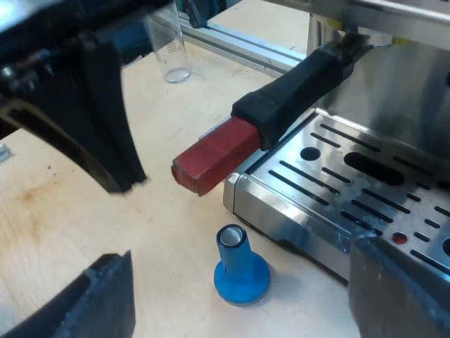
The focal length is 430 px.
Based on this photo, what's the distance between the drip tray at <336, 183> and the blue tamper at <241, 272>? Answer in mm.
Around 113 mm
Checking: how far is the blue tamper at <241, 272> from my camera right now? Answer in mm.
Around 356 mm
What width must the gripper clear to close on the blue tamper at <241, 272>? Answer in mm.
Around 45 mm
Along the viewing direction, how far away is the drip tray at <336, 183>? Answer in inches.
Around 15 in
